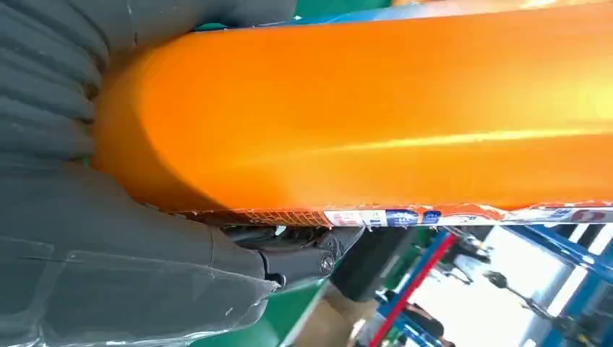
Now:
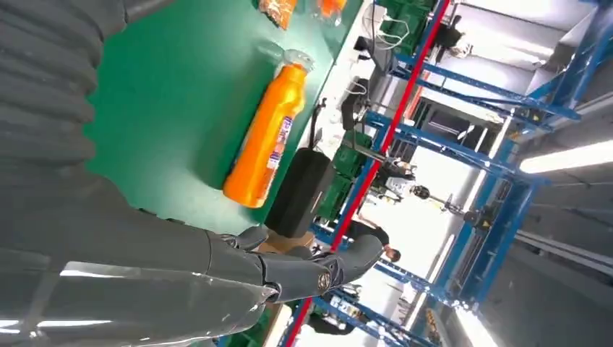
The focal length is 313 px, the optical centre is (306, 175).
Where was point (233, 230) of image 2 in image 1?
hidden
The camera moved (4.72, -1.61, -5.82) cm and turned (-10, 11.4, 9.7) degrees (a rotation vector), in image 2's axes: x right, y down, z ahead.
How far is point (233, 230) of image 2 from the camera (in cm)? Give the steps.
Same point in image 1: hidden, so can't triangulate
Depth by eye ≈ 71.7 cm
